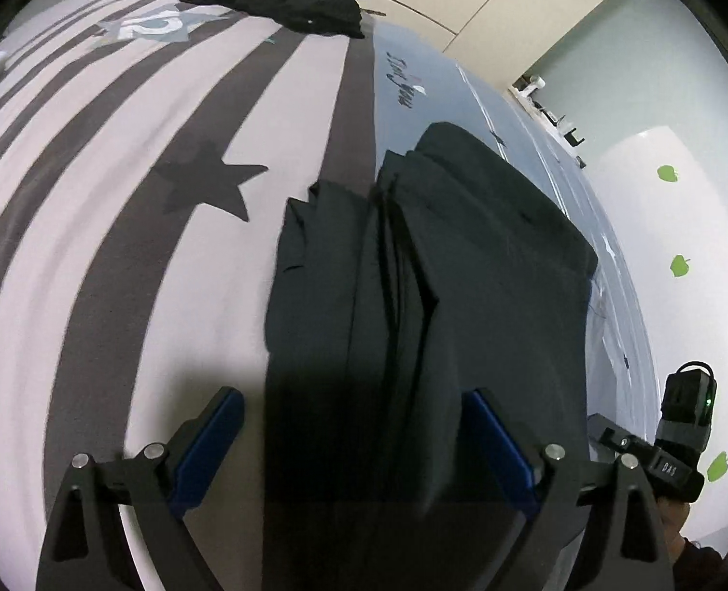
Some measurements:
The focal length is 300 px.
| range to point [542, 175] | 46.1 cm |
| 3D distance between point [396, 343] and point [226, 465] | 9.5 cm |
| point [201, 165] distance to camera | 14.3 cm |
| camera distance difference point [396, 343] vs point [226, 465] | 4.3 cm |
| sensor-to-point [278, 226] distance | 15.3 cm |
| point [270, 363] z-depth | 12.7 cm |
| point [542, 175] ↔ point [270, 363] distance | 57.1 cm |
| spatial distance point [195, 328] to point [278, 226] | 7.0 cm |
